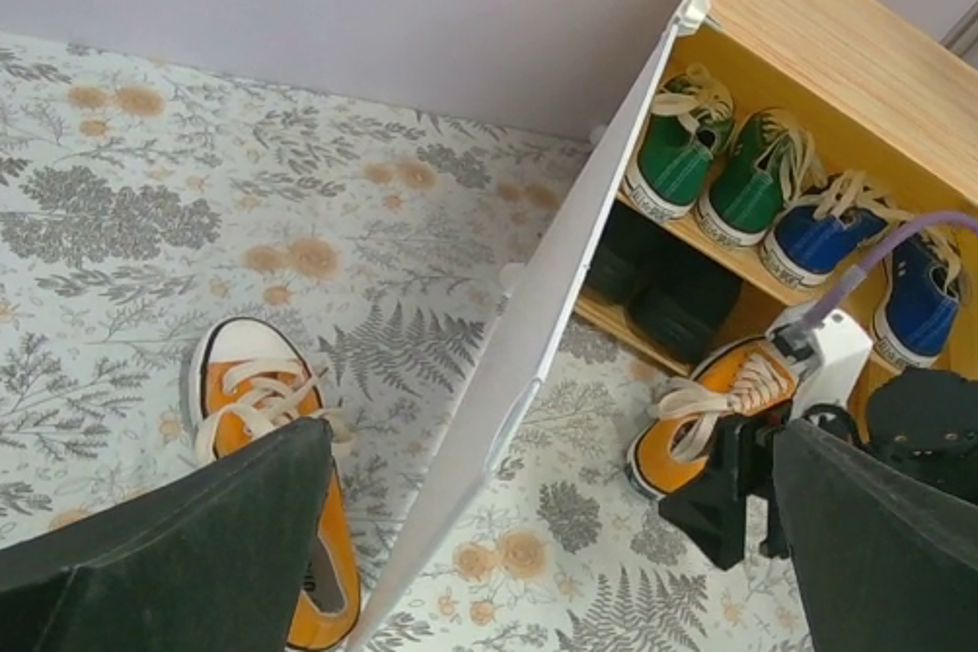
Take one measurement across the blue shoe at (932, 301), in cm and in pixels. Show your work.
True span ≈ 6.7 cm
Edges: (885, 292), (959, 306)
Apparent span = √((959 - 885)² + (306 - 292)²) = 75 px
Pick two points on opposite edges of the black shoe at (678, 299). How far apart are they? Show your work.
True span ≈ 8.1 cm
Edges: (651, 283), (720, 326)
Apparent span = √((720 - 651)² + (326 - 283)²) = 81 px
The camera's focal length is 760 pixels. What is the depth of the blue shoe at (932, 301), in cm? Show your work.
Distance from the camera = focal length · true span / apparent span = 760 · 6.7 / 75 = 67.9 cm
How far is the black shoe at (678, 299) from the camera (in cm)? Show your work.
Distance from the camera = focal length · true span / apparent span = 760 · 8.1 / 81 = 76.0 cm
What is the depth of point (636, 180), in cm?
63.9
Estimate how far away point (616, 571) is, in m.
0.614
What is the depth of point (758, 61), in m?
0.542
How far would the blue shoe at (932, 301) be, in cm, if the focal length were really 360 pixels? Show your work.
Distance from the camera = focal length · true span / apparent span = 360 · 6.7 / 75 = 32.2 cm
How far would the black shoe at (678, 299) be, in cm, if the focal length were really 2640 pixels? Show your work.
Distance from the camera = focal length · true span / apparent span = 2640 · 8.1 / 81 = 264.0 cm
